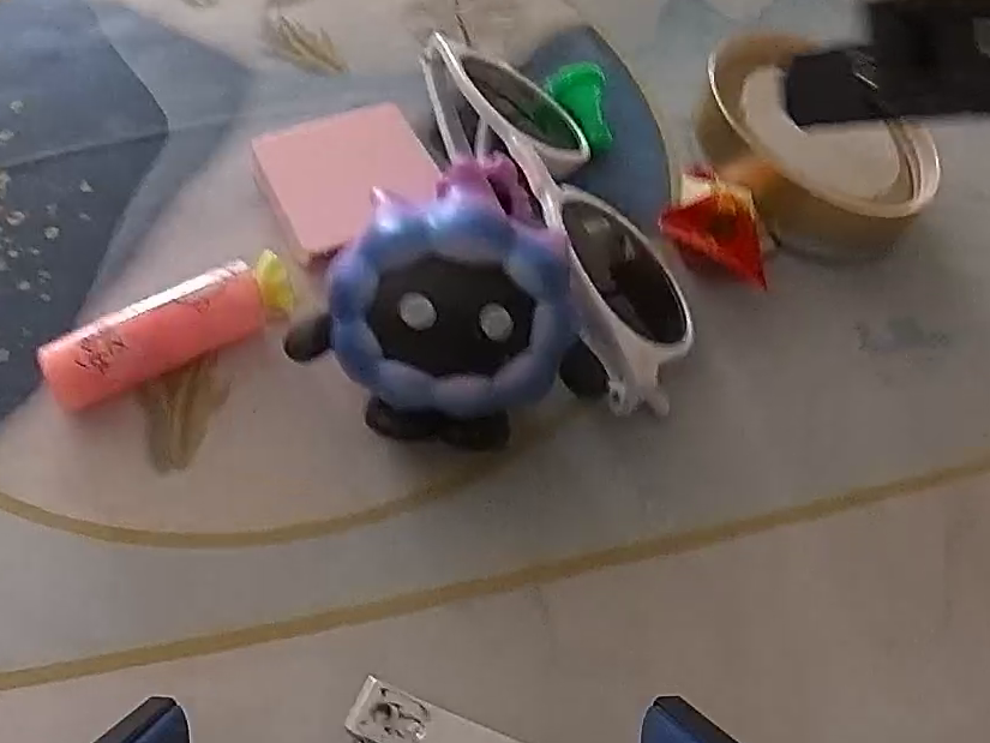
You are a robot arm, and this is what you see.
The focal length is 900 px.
Give the true size of the pink tube along its longest axis. Answer: 2.4 inches.
What is the depth value of the tape roll at pixel (822,220)? Answer: 8.6 inches.
